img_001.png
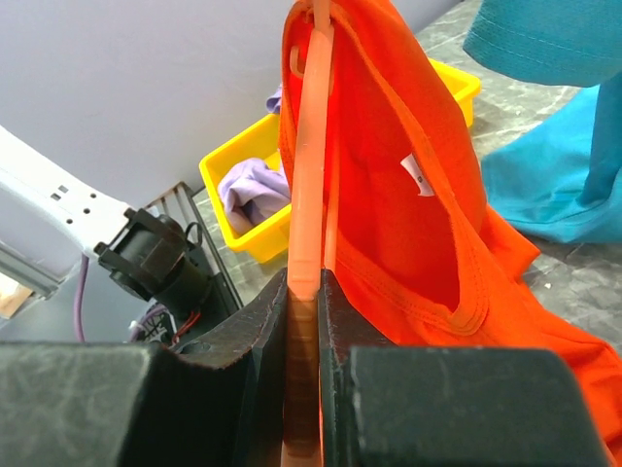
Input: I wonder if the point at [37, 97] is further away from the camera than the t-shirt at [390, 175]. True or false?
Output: True
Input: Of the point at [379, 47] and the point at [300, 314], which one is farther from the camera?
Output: point at [379, 47]
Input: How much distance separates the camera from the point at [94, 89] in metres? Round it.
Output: 0.59
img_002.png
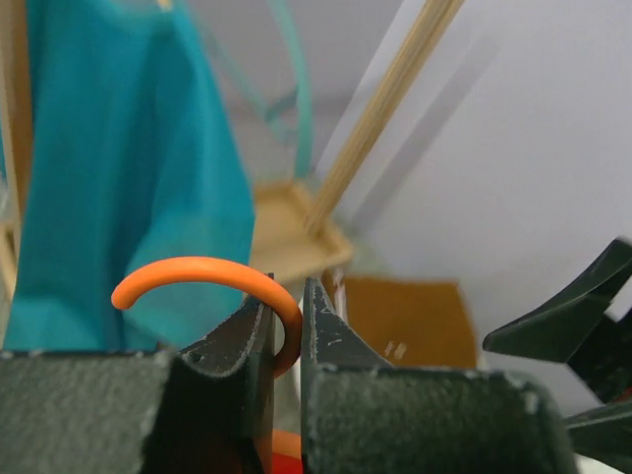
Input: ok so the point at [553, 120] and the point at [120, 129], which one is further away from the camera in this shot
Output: point at [553, 120]
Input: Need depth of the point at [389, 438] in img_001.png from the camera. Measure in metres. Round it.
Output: 0.03
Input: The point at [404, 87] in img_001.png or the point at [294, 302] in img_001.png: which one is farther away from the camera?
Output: point at [404, 87] in img_001.png
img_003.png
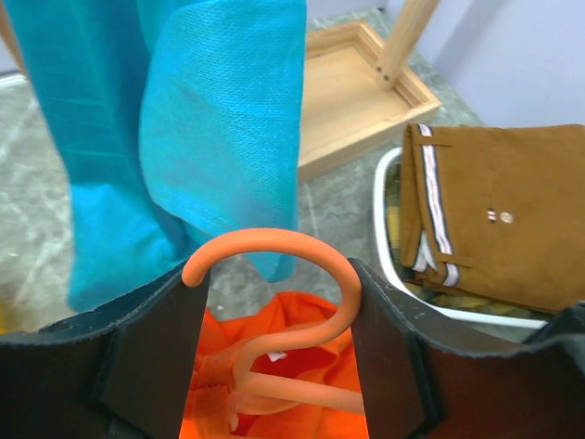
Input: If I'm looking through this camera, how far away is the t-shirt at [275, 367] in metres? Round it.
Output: 0.40
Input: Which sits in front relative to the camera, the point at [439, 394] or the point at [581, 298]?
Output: point at [439, 394]
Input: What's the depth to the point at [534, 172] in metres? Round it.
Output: 0.49
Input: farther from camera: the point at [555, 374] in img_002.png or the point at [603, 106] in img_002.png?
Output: point at [555, 374] in img_002.png
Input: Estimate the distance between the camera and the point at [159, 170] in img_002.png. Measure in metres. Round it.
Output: 0.31
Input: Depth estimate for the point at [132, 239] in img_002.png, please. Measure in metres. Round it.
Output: 0.37
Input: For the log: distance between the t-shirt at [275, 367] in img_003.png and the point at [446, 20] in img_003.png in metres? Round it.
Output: 0.71
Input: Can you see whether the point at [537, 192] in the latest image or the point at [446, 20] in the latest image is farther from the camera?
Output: point at [446, 20] in the latest image
